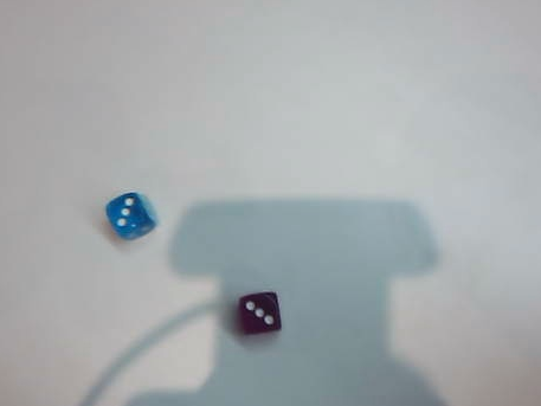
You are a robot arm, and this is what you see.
viewer distance to point (27, 212) - 18.3cm
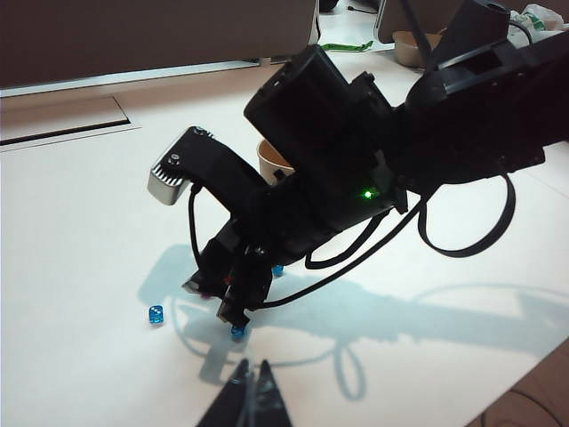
viewer distance to point (325, 323) - 39.1cm
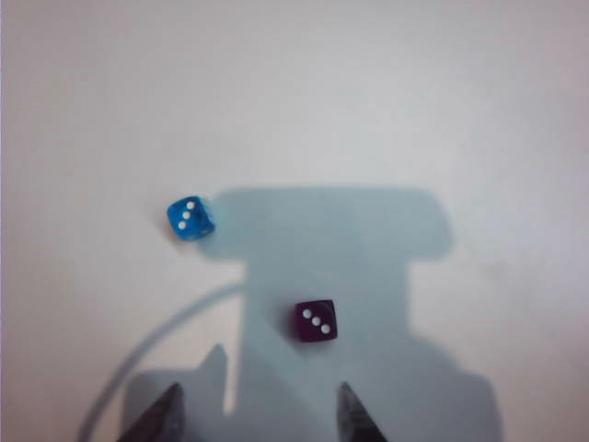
viewer distance to point (190, 195) - 14.8cm
